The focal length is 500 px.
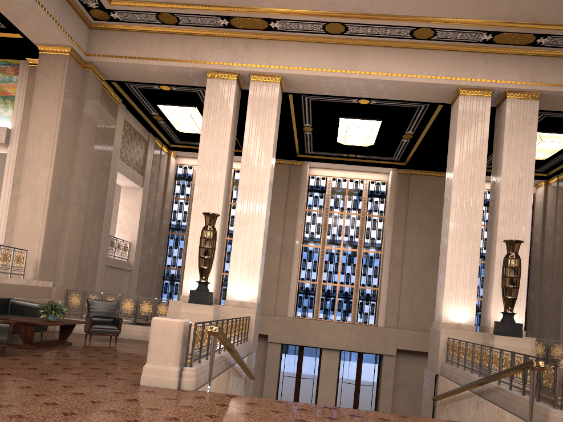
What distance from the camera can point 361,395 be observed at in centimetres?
1697

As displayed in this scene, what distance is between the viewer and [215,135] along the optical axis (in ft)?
39.0

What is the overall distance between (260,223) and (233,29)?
447cm

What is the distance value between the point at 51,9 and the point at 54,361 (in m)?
7.52

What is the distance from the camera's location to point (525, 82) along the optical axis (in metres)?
11.4

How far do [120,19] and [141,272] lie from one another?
8180mm

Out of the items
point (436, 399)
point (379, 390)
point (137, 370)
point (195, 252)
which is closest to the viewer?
point (137, 370)

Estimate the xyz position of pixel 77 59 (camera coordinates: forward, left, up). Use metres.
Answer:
(12.11, 4.72, 3.48)

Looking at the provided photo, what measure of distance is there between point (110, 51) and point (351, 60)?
18.4 feet

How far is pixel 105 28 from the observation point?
12.4m

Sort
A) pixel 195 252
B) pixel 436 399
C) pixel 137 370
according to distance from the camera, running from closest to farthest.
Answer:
pixel 137 370
pixel 436 399
pixel 195 252

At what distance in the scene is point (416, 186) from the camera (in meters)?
18.1

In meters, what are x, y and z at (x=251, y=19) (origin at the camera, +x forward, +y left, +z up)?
(11.50, 0.65, 4.15)

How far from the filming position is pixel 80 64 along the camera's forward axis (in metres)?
12.2

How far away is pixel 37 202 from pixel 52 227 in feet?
2.07

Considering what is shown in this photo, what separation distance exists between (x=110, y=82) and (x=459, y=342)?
10.7 meters

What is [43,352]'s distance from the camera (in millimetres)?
7613

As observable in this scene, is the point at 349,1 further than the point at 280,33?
No

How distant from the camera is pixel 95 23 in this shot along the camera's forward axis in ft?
40.6

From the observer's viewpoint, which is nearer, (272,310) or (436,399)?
(436,399)

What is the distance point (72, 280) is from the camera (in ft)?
39.3

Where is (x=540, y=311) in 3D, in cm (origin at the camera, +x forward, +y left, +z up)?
(1691, -885, -341)

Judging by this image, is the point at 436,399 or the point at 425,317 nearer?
the point at 436,399
